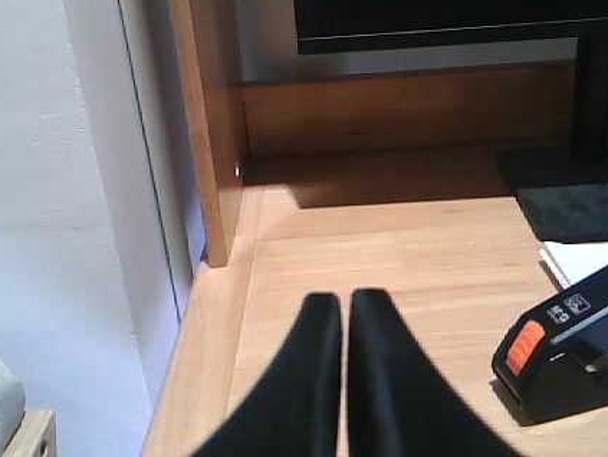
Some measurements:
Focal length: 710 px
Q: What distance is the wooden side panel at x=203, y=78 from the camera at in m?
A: roughly 0.517 m
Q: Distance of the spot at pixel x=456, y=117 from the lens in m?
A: roughly 0.740 m
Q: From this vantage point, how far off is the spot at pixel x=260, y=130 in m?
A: roughly 0.756 m
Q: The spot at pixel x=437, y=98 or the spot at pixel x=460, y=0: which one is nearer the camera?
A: the spot at pixel x=460, y=0
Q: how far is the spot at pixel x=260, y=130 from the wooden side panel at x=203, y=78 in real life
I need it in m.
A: roughly 0.241 m
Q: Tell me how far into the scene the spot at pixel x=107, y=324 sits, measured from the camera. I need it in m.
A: roughly 0.599 m
